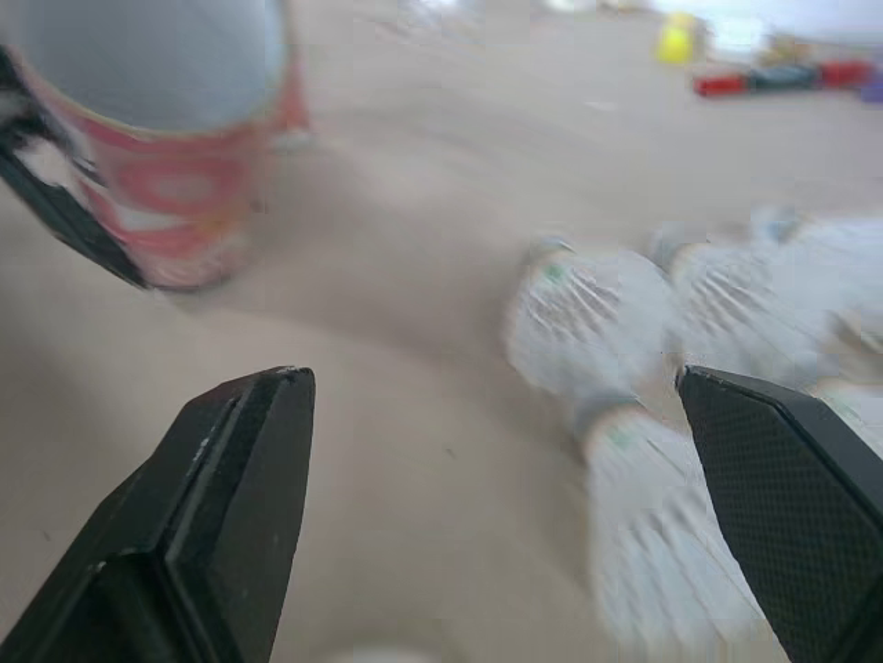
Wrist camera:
The physical width of the white shuttlecock @ (589, 321) comes out to 64 millimetres.
The image puts the white shuttlecock @ (589, 321) at a depth of 221 millimetres.
